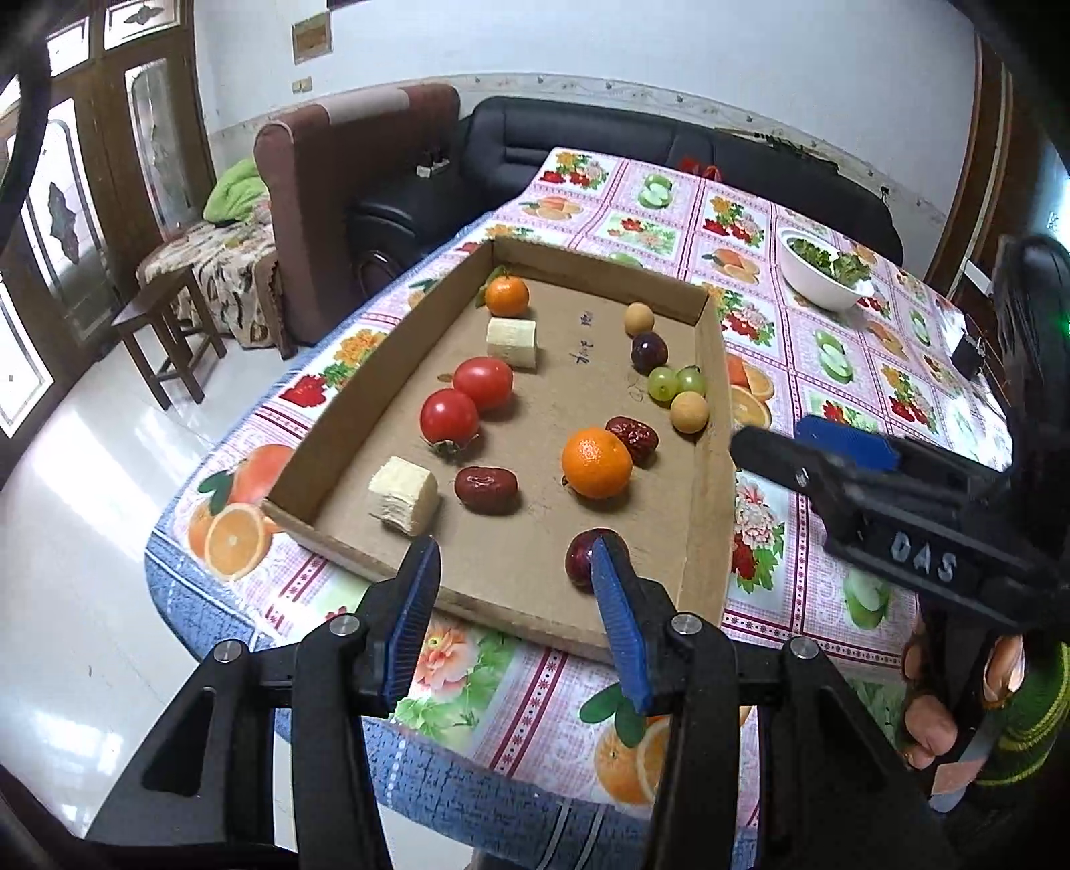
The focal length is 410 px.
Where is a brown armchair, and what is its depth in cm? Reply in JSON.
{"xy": [325, 152], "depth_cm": 94.2}
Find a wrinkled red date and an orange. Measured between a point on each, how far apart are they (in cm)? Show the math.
Wrinkled red date: pixel (640, 439), depth: about 22.1 cm
Orange: pixel (596, 460), depth: about 19.3 cm
Offset in the image plane: about 3.3 cm
Depth offset = 22.1 - 19.3 = 2.8 cm
Straight-line distance = sqrt(offset in the image plane^2 + depth offset^2) = sqrt(3.3^2 + 2.8^2) = 4.3 cm
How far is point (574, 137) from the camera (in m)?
1.232
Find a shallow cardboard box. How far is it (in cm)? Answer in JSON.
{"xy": [503, 566], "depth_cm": 18.8}
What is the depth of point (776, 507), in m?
0.219
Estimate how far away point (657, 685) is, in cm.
6.2
